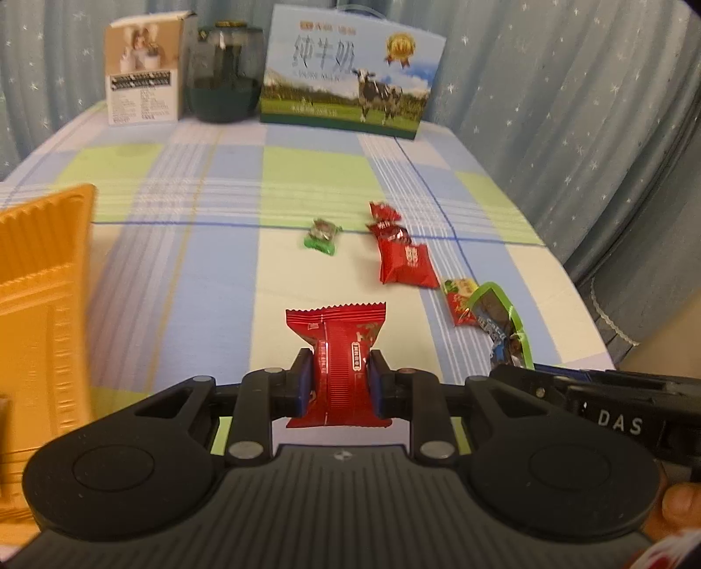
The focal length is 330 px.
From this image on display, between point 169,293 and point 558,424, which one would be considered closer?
point 558,424

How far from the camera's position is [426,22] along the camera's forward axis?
53.4 cm

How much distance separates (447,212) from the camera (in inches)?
15.79

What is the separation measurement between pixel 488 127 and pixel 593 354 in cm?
66.5

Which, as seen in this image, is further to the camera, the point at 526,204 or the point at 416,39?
the point at 526,204

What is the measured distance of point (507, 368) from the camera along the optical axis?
167 mm

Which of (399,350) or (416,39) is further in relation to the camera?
(416,39)

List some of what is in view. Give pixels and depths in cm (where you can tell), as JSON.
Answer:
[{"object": "red candy", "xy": [338, 350], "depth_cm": 14.1}, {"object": "orange tray", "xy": [44, 280]}, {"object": "table", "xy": [210, 280], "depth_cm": 26.0}, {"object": "milk box", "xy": [351, 79], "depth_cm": 45.0}]

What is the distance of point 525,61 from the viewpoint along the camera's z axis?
580 millimetres

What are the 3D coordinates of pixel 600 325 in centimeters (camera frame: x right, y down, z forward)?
(100.6, 18.9, 97.0)

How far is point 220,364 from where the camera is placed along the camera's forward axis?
213 millimetres

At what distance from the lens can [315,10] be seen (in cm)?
36.0

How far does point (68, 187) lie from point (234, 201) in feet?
0.785

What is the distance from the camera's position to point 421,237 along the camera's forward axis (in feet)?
1.169

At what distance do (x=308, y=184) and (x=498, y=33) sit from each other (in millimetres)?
632

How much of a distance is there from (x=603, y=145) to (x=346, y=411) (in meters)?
1.145

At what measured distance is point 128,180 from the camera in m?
0.323

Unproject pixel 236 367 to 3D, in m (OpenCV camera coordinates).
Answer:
(-0.074, 0.063, 0.215)
